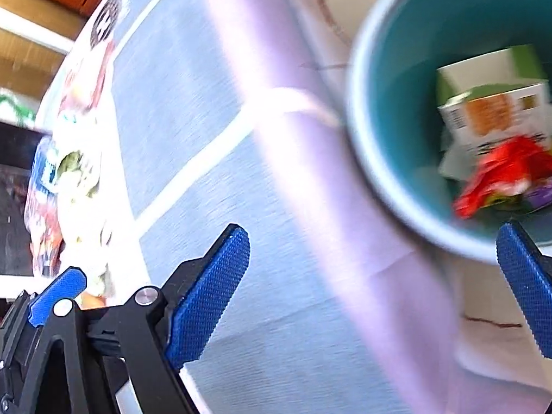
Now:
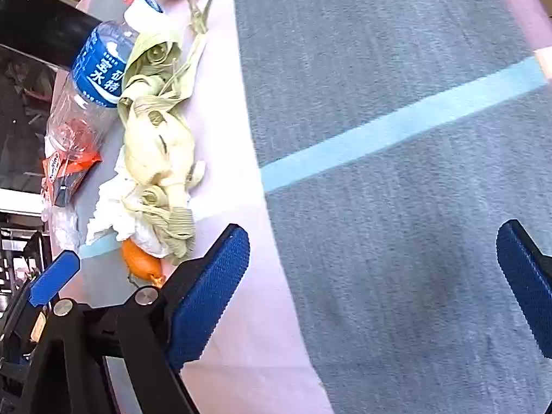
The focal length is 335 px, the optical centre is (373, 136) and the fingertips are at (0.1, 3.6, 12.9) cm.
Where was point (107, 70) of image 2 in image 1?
[49, 173]
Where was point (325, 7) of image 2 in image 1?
[150, 105]
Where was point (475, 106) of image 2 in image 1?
[215, 158]
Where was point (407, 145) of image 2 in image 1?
[186, 194]
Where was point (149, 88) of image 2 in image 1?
[70, 182]
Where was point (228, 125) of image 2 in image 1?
[118, 197]
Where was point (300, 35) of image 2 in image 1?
[141, 128]
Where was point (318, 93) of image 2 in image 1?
[150, 167]
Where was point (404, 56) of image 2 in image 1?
[182, 132]
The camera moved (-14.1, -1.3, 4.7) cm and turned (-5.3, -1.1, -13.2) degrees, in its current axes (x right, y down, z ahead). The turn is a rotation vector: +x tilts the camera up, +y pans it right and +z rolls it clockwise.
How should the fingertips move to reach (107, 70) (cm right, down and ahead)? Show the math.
Same point in image 1: (49, 173)
Lens distortion: too large to triangulate
Depth ≈ 19.2 cm
Right of the camera ≈ -20.3 cm
Down from the camera ≈ -5.0 cm
Offset = (right, down, depth) - fingertips = (-20.3, -5.0, 19.2) - (0.1, 3.6, 12.9) = (-20.4, -8.6, 6.3) cm
Would the fingertips close on that exact spot? no
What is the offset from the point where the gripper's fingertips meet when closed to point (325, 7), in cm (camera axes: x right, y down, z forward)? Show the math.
Same point in image 1: (150, 105)
Lens distortion: too large to triangulate
Depth ≈ 18.6 cm
Right of the camera ≈ -2.8 cm
Down from the camera ≈ -7.6 cm
Offset = (right, down, depth) - fingertips = (-2.8, -7.6, 18.6) - (0.1, 3.6, 12.9) = (-2.9, -11.2, 5.7) cm
Would the fingertips close on that exact spot? no
